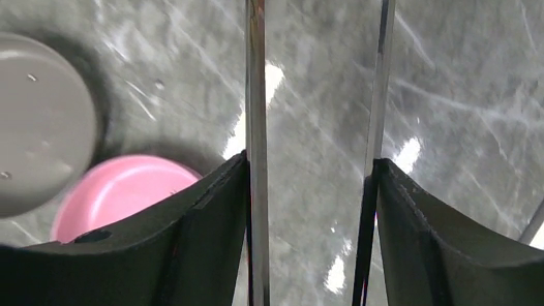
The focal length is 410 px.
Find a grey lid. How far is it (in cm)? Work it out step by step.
Position in the image: (49, 121)
Opposite edges: (49, 49), (49, 200)
Span in pixels = 200 - 49 = 151 px
Actual span ≈ 9.6 cm
Distance = focal length × actual span / span in pixels = 410 × 9.6 / 151 = 26.1 cm
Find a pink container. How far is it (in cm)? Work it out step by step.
Position in the image: (125, 185)
Opposite edges: (55, 220), (171, 161)
Span in pixels = √((171 - 55)² + (220 - 161)²) = 130 px
Actual span ≈ 8.3 cm
Distance = focal length × actual span / span in pixels = 410 × 8.3 / 130 = 26.2 cm
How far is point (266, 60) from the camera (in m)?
0.26
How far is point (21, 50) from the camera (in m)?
0.25
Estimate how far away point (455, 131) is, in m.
0.26
